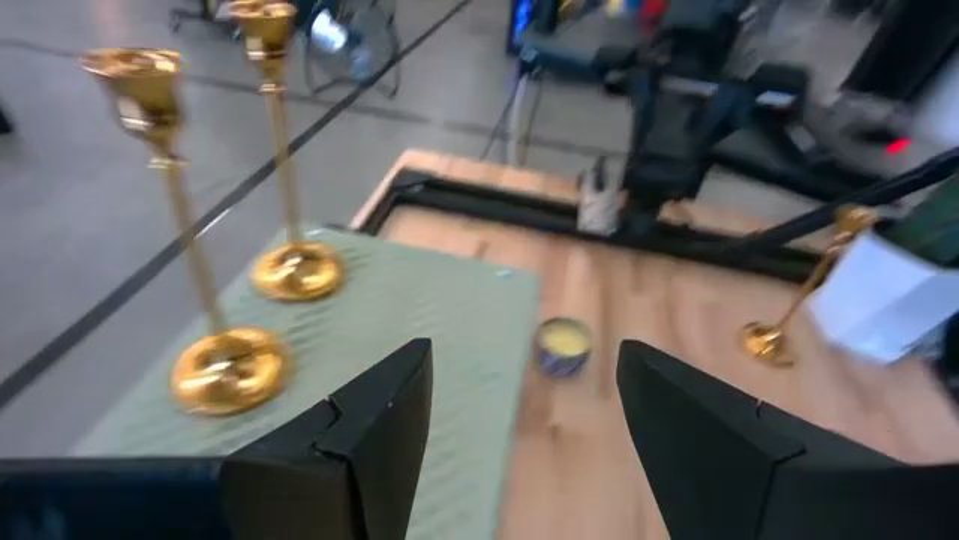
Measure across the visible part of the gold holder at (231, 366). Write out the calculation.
Actual span ≈ 19.7 cm
Opposite edges: (140, 48), (240, 411)
Apparent span = sqrt((240 - 140)^2 + (411 - 48)^2) = 377 px
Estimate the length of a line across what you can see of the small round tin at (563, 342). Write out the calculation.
Actual span ≈ 6.4 cm
Opposite edges: (563, 318), (563, 375)
Apparent span = 375 - 318 = 57 px
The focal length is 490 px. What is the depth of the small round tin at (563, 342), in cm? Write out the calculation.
Distance = focal length * actual span / apparent span = 490 * 6.4 / 57 = 55.0 cm
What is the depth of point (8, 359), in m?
1.42
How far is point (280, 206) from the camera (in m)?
2.16
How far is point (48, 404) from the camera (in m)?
1.33
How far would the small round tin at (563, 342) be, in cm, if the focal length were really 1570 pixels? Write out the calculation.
Distance = focal length * actual span / apparent span = 1570 * 6.4 / 57 = 176.3 cm
